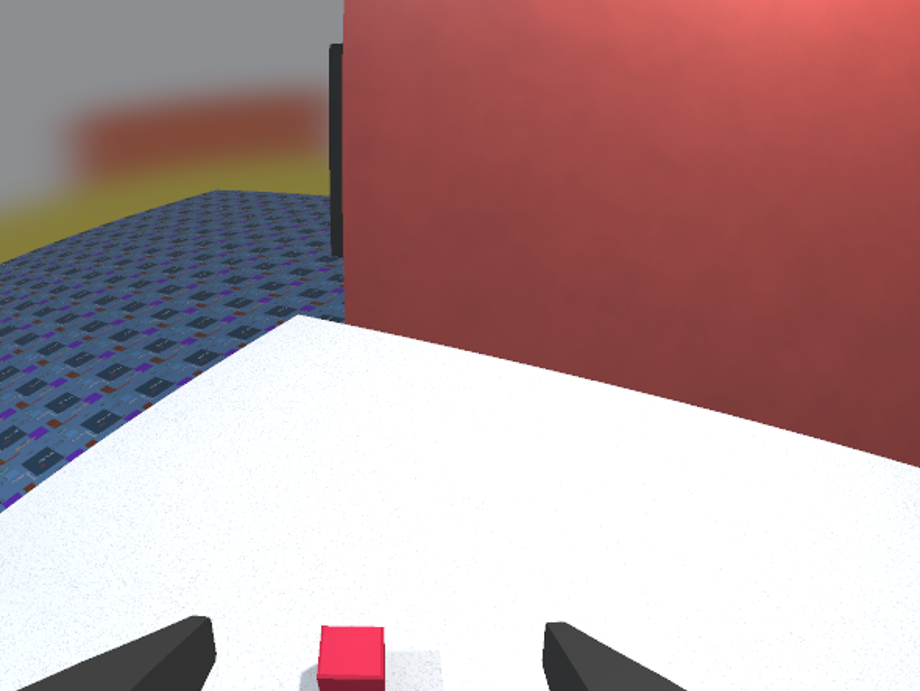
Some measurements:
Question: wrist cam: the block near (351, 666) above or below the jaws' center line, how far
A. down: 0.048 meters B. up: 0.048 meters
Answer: A

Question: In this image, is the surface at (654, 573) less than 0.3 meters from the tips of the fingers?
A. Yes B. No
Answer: A

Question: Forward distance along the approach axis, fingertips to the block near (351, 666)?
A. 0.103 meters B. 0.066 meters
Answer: B

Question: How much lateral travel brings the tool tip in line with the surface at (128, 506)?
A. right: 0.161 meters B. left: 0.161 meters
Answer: B

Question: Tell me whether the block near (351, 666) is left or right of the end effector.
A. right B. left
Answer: B

